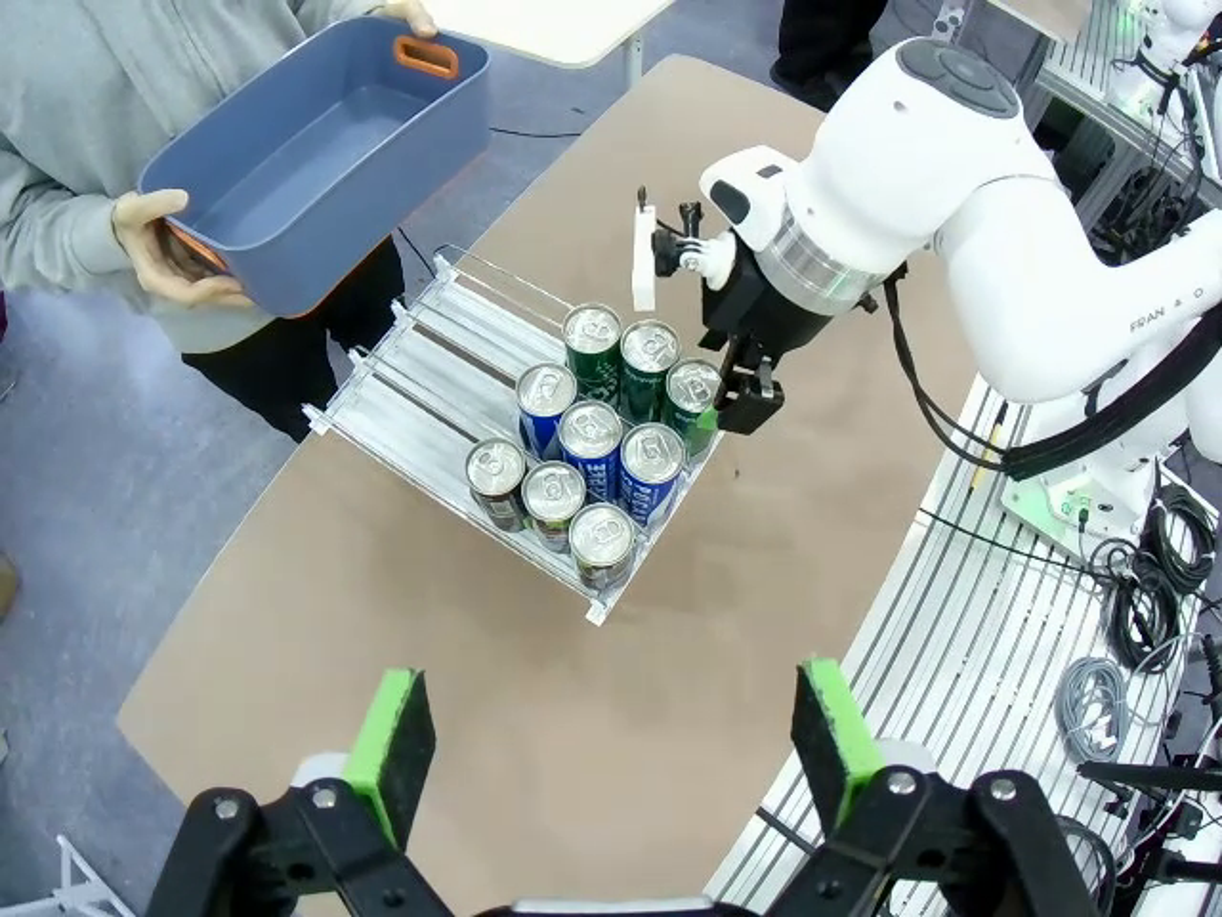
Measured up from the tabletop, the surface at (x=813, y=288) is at 31.9 centimeters.
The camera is 64.9 centimeters above the tabletop.
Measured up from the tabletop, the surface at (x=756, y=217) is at 33.4 centimeters.
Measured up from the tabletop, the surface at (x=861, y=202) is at 38.9 centimeters.
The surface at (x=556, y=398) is 13.8 centimeters above the tabletop.
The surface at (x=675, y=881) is 0.0 centimeters above the tabletop.
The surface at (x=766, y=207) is 34.1 centimeters above the tabletop.
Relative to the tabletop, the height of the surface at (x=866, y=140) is 42.0 centimeters.
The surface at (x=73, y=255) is 30.0 centimeters above the tabletop.
